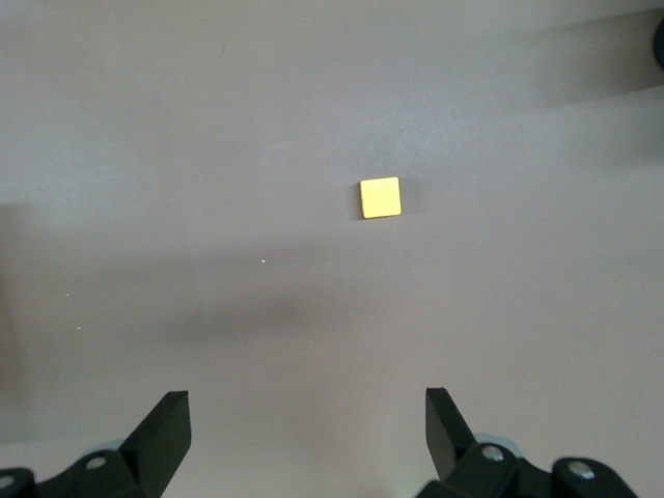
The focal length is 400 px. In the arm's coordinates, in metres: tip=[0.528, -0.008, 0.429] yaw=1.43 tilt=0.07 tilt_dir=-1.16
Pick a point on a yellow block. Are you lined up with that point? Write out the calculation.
Yellow block: pixel (381, 197)
Spot straight below the gripper: (340, 247)
Gap right in the image ≈ 0.055 m
Gap up in the image ≈ 0.072 m
Image right, in the arm's axes = (cos(yaw), sin(yaw)) = (cos(1.43), sin(1.43)) = (0.140, 0.990)
Image up, in the arm's axes = (-sin(yaw), cos(yaw)) = (-0.990, 0.140)
Move = gap right × image right + gap up × image up = 0.055 × (0.140, 0.990) + 0.072 × (-0.990, 0.140) = (-0.064, 0.065) m
New position = tip + move = (0.528, -0.008) + (-0.064, 0.065) = (0.464, 0.057) m
Length of the move = √((-0.064)² + 0.065²) = 0.091 m
Lined up (within 0.02 m)? 0.091 ≥ 0.02, so no
